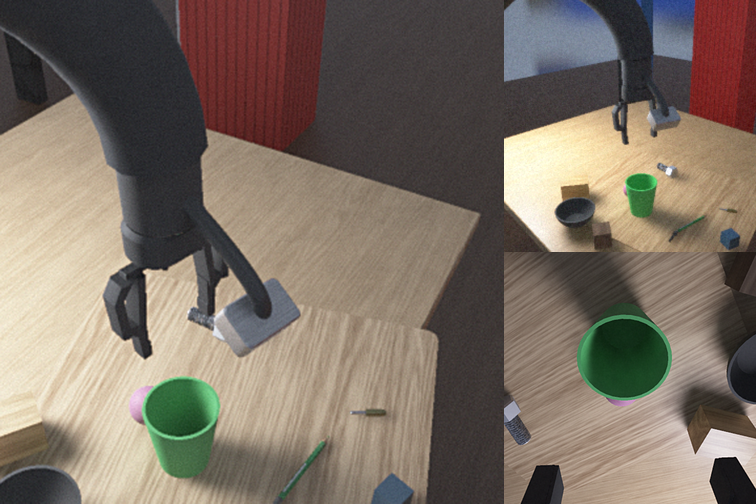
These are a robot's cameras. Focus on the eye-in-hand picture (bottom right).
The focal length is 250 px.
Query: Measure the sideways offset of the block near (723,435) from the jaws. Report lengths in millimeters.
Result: right: 115 millimeters
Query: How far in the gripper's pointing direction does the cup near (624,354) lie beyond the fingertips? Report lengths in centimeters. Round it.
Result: 18 centimeters
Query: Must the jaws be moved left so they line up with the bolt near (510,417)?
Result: yes
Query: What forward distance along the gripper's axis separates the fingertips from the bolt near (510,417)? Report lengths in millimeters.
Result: 171 millimeters
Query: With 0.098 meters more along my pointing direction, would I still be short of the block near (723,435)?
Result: yes
